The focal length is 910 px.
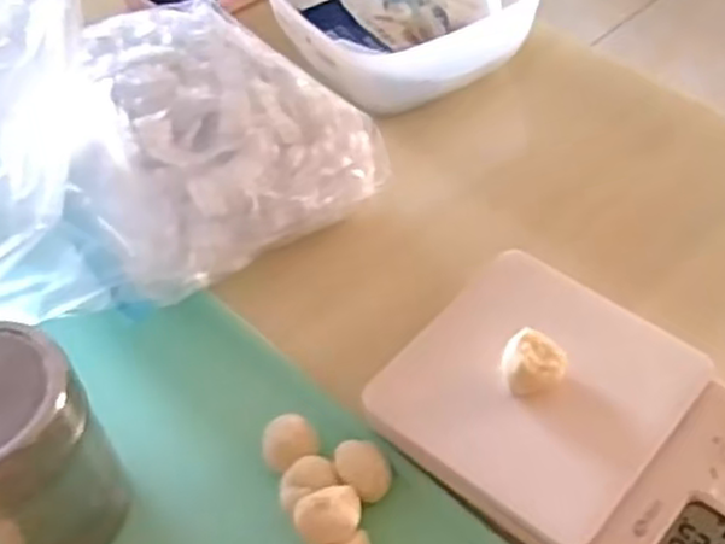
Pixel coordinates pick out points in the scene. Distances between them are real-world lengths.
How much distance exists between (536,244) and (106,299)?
0.22 m

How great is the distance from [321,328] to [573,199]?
15.6 cm

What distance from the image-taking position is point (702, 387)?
0.39 meters

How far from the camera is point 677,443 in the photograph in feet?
1.22

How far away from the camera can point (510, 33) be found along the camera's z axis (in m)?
0.54

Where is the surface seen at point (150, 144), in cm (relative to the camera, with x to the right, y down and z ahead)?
(-9.9, -6.0, 44.2)

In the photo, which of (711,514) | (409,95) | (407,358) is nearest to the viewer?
(711,514)

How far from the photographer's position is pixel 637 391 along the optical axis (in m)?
0.38

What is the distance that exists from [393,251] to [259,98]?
10.6 centimetres

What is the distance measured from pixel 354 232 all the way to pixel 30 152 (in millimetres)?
209

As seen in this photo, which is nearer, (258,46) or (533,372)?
(533,372)

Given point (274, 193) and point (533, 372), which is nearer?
point (533, 372)

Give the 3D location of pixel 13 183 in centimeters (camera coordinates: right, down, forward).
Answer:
(-11.4, -2.9, 31.3)

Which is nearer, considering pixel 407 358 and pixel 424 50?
pixel 407 358

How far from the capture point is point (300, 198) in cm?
44.9

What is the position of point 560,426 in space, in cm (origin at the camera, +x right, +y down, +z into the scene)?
(8.2, 6.4, 36.8)

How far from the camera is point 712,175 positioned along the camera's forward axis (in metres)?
0.50

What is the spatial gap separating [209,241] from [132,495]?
0.388 ft

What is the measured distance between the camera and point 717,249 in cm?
46.5

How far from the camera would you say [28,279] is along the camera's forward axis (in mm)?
427

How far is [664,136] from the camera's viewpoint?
1.726 ft

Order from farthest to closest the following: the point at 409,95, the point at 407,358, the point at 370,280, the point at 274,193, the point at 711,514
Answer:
1. the point at 409,95
2. the point at 370,280
3. the point at 274,193
4. the point at 407,358
5. the point at 711,514

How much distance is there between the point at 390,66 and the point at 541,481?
0.890 feet
